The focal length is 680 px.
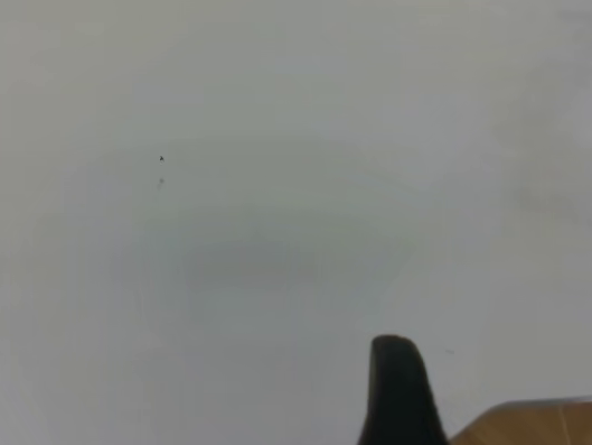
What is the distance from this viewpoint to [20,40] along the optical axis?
586 mm

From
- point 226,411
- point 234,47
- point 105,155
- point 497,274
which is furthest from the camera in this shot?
point 234,47

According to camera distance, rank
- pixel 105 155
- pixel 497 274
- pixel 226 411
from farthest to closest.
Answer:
pixel 105 155, pixel 497 274, pixel 226 411

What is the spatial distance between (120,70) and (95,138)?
0.224 ft

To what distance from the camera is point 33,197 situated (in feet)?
1.695

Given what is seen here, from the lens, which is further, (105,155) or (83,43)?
(83,43)

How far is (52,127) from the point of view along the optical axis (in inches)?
21.47

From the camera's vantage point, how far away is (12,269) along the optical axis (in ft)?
1.607

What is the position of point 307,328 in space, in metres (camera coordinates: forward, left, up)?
(0.466, -0.008, -0.073)

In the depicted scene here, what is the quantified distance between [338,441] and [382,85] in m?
0.491

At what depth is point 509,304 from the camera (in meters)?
0.473

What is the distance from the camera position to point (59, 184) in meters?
0.521

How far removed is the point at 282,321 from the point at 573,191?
0.235 meters

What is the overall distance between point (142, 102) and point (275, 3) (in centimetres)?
14.8

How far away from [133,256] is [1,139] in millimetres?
153

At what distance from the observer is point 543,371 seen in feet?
1.481

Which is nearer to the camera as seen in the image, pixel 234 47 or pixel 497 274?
pixel 497 274

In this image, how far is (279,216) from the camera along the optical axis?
1.660ft

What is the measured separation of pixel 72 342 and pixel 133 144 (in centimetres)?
16.2

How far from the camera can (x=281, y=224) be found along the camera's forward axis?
0.503 meters

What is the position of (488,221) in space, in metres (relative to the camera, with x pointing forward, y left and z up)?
(0.502, -0.139, 0.001)

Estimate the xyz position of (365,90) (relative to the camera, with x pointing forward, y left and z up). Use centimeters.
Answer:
(55.6, -5.6, 10.7)

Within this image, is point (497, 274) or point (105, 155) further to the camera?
point (105, 155)
